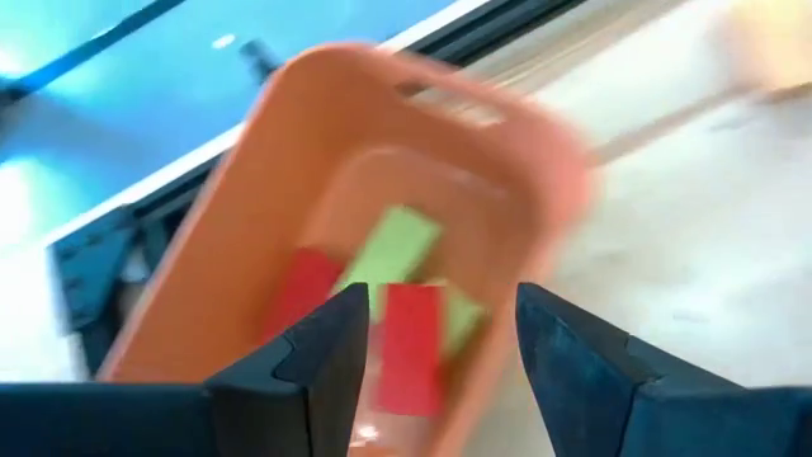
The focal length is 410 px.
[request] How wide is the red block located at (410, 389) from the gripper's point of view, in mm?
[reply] Around 27mm.
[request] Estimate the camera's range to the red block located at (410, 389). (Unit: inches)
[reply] Around 7.5in.
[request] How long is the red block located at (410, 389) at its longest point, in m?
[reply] Around 0.059m.
